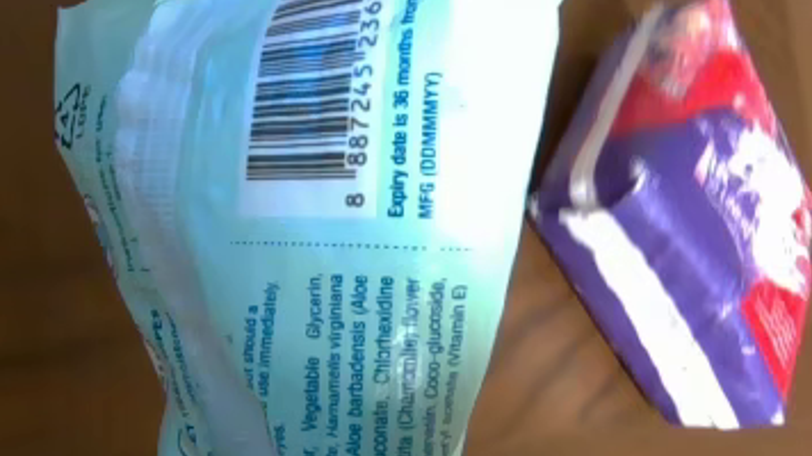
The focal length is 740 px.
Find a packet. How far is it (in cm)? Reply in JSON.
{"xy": [674, 208], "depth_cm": 24.0}
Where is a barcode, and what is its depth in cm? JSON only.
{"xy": [304, 147], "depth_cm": 7.2}
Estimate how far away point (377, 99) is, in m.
0.070
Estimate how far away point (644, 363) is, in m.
0.297
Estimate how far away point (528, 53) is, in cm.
7.3
